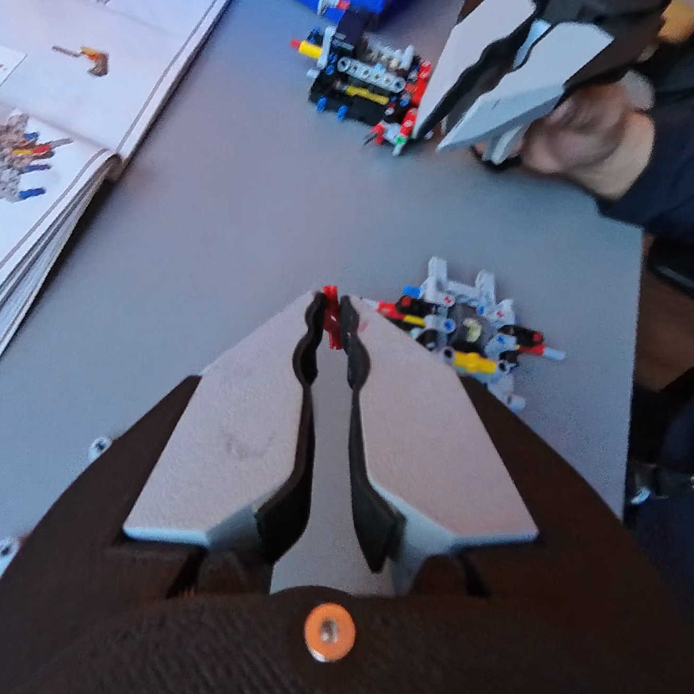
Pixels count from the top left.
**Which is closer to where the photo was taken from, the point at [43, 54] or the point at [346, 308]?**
The point at [346, 308]

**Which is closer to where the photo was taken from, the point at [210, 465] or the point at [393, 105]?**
The point at [210, 465]

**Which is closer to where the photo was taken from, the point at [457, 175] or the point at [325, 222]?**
The point at [325, 222]

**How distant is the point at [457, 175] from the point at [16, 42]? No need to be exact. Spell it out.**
Thirty centimetres

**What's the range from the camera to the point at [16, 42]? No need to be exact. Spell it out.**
Twenty-five centimetres

